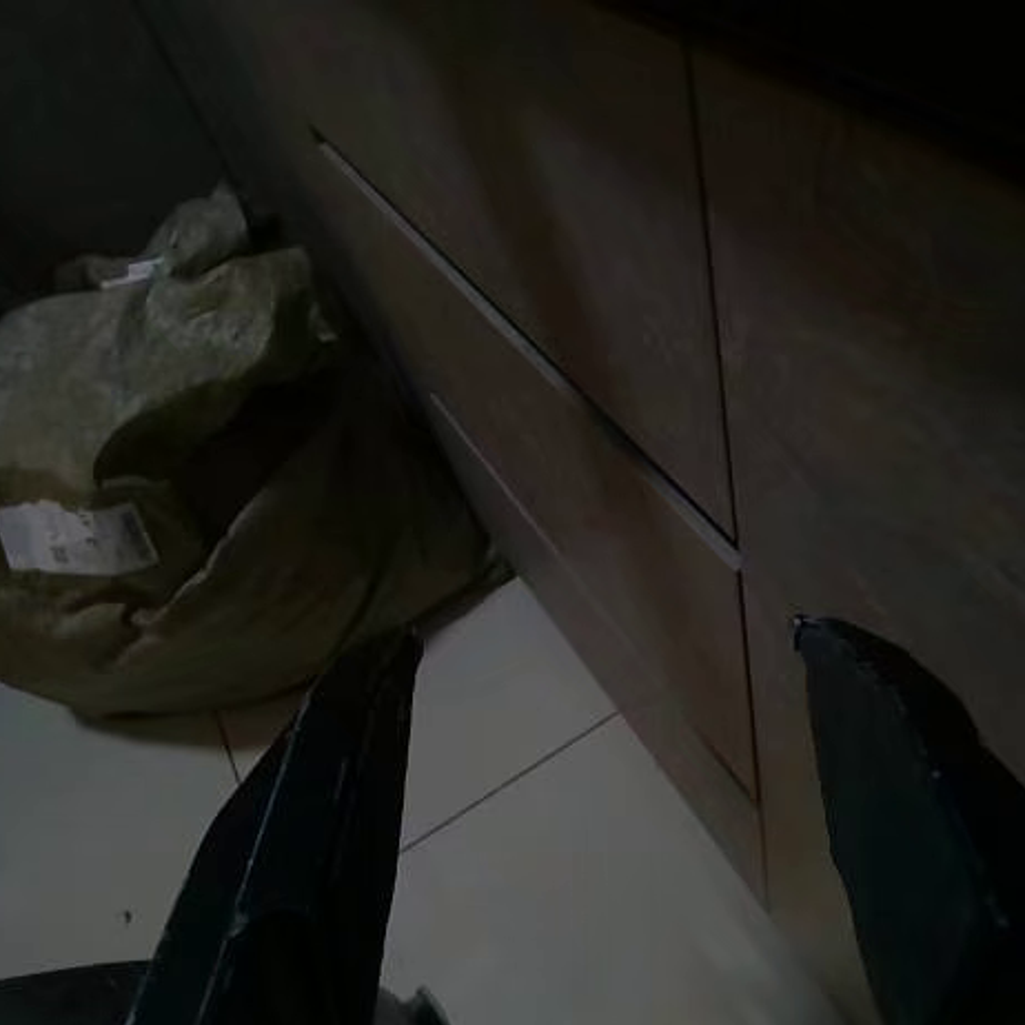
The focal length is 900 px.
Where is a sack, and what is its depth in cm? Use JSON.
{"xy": [140, 491], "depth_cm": 76.1}
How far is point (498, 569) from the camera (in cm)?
105.1
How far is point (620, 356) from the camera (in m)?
0.32
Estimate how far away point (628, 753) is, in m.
0.89
